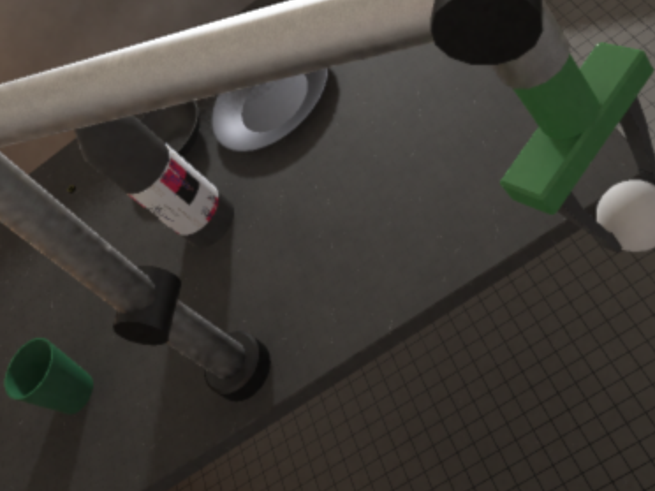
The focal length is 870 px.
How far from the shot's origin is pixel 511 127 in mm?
1099

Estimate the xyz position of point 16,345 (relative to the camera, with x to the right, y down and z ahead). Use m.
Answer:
(-0.506, 0.164, 1.403)

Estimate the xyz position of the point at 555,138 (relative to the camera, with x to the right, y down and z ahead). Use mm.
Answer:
(157, -75, 612)

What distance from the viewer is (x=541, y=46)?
53.8 cm

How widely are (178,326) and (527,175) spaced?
0.512m

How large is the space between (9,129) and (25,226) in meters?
0.161

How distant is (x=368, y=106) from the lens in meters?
1.250

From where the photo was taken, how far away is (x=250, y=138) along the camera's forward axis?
1338 mm

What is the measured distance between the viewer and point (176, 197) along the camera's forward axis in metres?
1.195

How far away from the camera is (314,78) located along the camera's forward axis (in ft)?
4.360

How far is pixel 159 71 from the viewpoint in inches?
23.56

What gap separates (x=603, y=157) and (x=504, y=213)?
0.415ft

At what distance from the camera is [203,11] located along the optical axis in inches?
71.77

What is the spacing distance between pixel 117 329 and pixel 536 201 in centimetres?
53.7

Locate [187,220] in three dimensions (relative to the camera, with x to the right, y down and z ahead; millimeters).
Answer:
(-199, -35, 1229)

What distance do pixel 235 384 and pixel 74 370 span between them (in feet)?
0.939

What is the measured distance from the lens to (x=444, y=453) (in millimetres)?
1848
